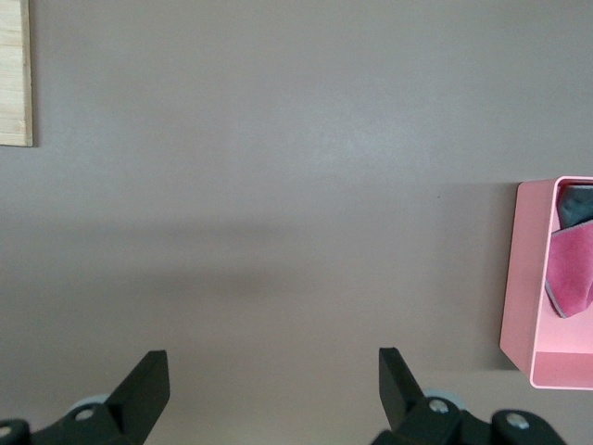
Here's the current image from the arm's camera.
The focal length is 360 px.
> Which sits closer to the camera, point (559,142) or point (129,408), in this frame?
point (129,408)
> Give the depth of point (372,324) relative to the camera. (Unit: inches) Just the number.
24.7
> What's the camera's distance to point (248,348)? (Unit: inches) Just the number.
24.9
> How far from the camera would you say point (223,271) is? (Unit: inches) Just the number.
24.2
> Point (303,404) is less than 35 inches from camera, true? (Y/N)
Y
> How far from the camera would you say point (60,90) is? (Unit: inches) Just the number.
22.7
> how far is it point (372,324) to point (223,271)
(Unit: inches) Just the number.
10.9
